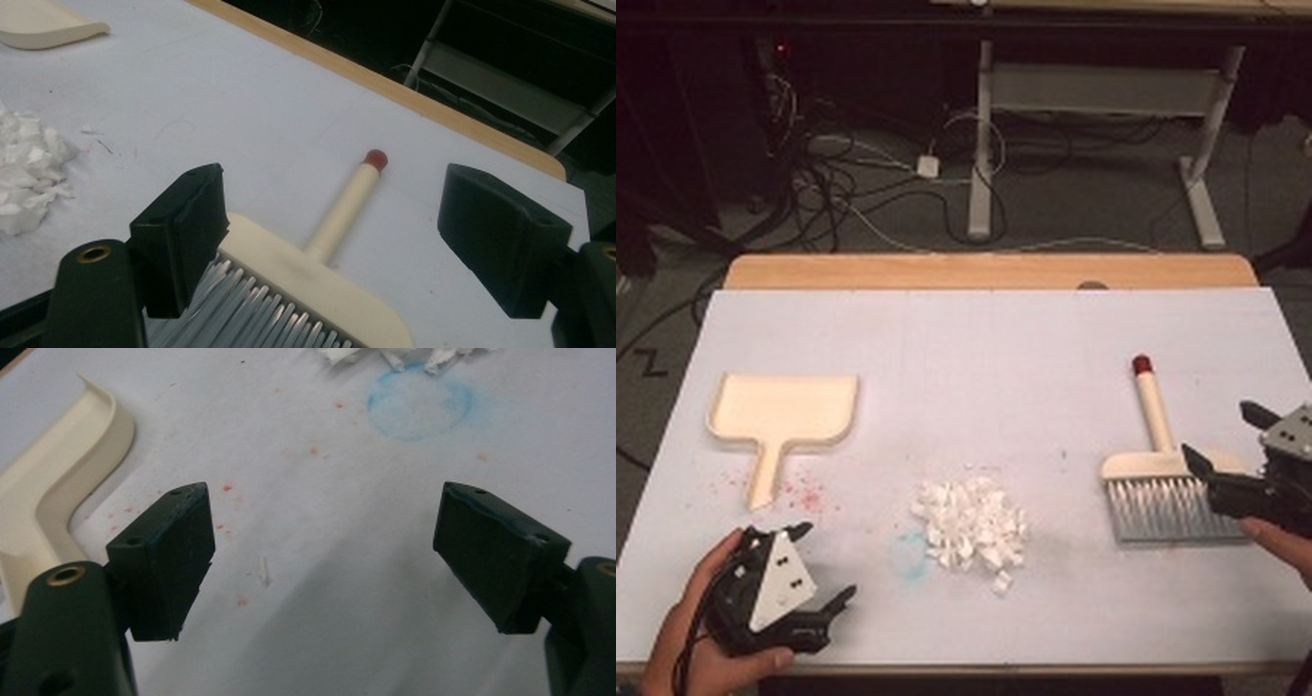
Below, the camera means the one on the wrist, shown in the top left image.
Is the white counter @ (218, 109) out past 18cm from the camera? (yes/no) yes
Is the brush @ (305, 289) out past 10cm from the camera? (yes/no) yes
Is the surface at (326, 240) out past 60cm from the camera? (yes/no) no
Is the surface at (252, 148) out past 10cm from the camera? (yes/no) yes
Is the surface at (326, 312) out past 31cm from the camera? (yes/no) no
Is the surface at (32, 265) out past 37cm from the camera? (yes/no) no
